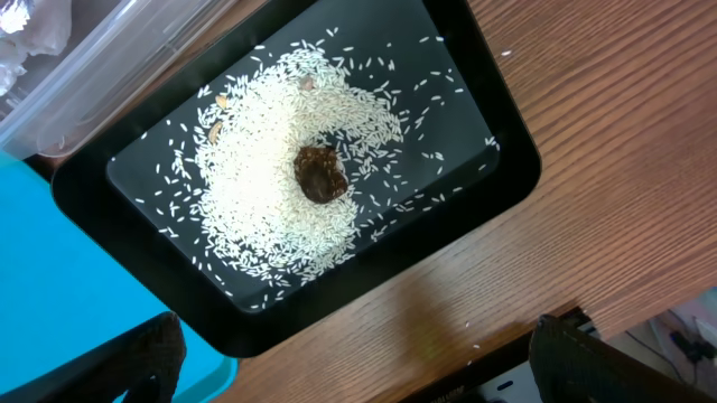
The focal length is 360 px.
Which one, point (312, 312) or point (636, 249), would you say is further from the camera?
point (636, 249)

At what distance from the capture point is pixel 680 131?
0.920 ft

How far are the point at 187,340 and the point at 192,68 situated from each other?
0.236 m

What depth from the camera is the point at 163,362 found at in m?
0.085

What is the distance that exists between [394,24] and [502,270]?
0.725 ft

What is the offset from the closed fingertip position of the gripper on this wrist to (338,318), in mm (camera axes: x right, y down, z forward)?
(-15, 72, 232)

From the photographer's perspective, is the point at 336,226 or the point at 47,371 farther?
the point at 47,371

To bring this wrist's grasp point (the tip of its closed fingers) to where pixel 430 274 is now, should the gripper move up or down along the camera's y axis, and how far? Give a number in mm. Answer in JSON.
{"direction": "down", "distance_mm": 30}

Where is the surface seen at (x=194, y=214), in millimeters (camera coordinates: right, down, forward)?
(-122, 11, 275)

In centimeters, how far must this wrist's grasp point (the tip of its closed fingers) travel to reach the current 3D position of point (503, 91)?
18.3

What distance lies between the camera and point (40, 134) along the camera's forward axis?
0.242 meters

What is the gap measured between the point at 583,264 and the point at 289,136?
0.279m

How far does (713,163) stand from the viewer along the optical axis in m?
0.293

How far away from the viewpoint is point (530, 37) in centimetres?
24.7

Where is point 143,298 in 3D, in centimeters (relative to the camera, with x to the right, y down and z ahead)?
(-17.7, 8.2, 30.1)

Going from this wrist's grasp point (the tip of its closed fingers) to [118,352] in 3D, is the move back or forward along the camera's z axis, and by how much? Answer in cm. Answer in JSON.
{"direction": "back", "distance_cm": 2.4}

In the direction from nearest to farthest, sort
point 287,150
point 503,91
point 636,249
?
point 503,91
point 287,150
point 636,249

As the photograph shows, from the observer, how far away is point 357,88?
24.9cm

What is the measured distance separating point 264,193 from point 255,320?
0.117 m

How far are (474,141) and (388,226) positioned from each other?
0.092 m

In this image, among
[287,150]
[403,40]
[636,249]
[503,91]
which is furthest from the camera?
[636,249]

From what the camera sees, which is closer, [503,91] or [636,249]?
[503,91]

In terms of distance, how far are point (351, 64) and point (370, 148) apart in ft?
0.194

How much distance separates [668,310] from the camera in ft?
1.159

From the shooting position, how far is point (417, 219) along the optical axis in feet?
0.950

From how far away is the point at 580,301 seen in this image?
338 millimetres

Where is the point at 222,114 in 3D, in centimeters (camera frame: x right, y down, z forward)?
(-9.1, -5.9, 24.9)
